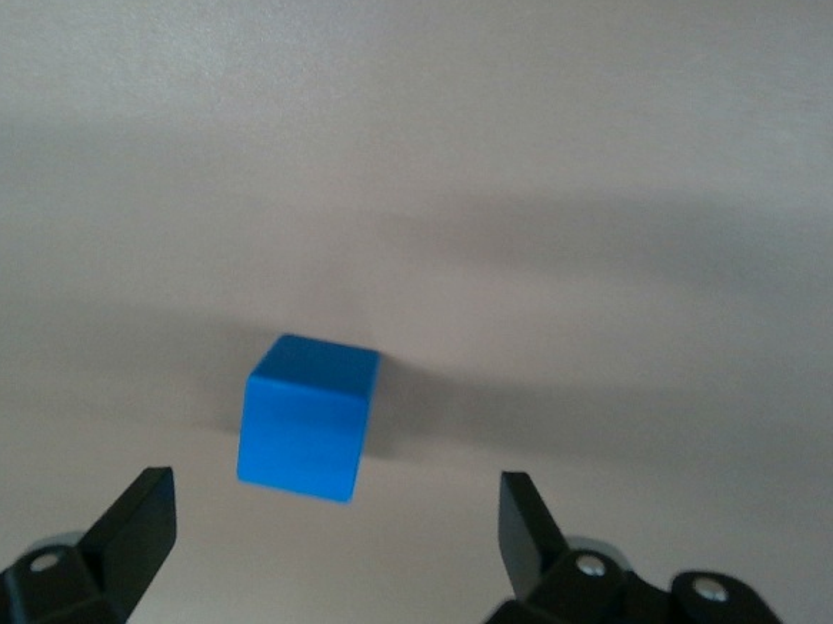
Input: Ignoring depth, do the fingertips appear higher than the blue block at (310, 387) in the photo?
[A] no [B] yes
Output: A
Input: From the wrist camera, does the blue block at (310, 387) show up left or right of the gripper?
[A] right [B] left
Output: B
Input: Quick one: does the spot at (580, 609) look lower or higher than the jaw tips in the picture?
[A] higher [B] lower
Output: B
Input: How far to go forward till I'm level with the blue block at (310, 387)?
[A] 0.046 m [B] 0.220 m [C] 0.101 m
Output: A
